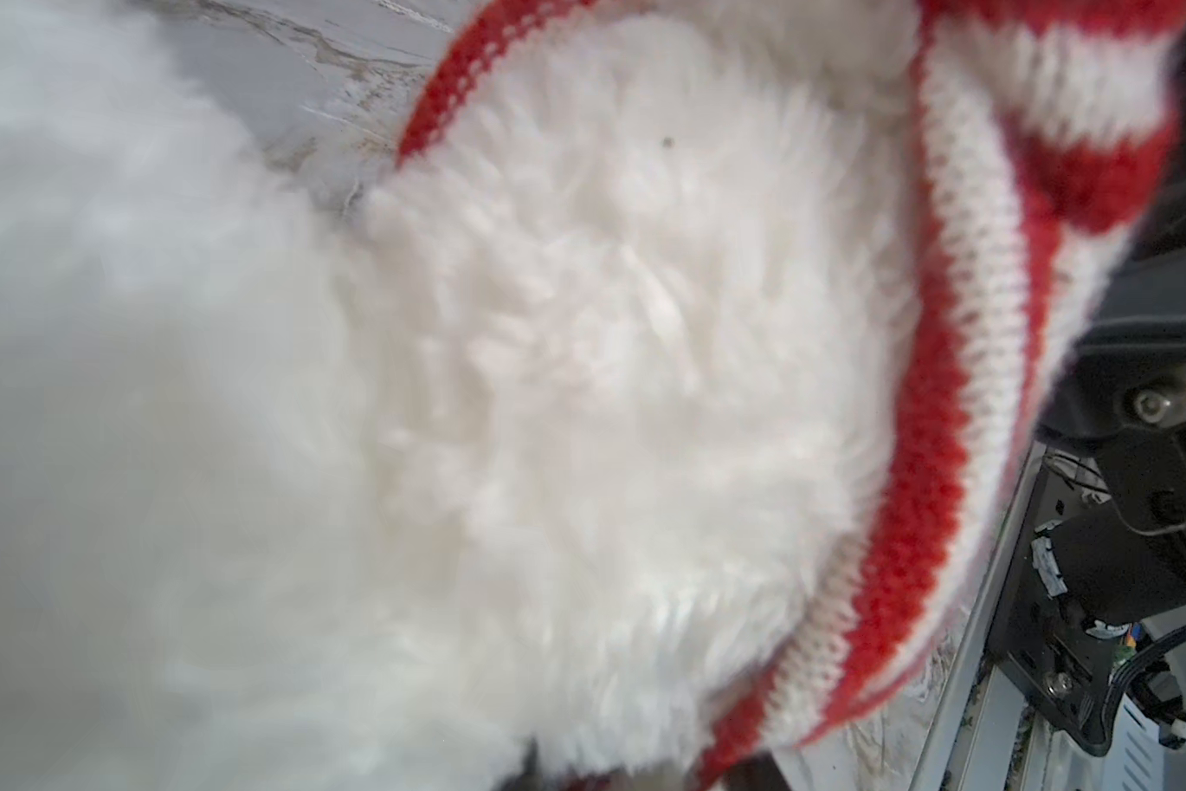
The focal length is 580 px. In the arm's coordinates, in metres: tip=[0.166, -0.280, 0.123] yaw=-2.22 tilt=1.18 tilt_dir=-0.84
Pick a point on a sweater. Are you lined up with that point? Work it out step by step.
Sweater: pixel (947, 427)
Where the gripper would land if lowered straight down: (637, 772)
Error right in the picture ≈ 0.002 m
Error up in the picture ≈ 0.018 m
Picture right, in the arm's axes = (cos(yaw), sin(yaw)) = (cos(-2.22), sin(-2.22)) = (-0.605, -0.797)
Picture up, in the arm's axes = (-sin(yaw), cos(yaw)) = (0.797, -0.605)
Move = error right × picture right + error up × picture up = 0.002 × (-0.605, -0.797) + 0.018 × (0.797, -0.605) = (0.013, -0.012) m
Goal = tip + move = (0.166, -0.280) + (0.013, -0.012) = (0.179, -0.292) m
Length of the move = √(0.013² + (-0.012)²) = 0.018 m
Lined up (within 0.02 m)? 0.018 < 0.02, so yes
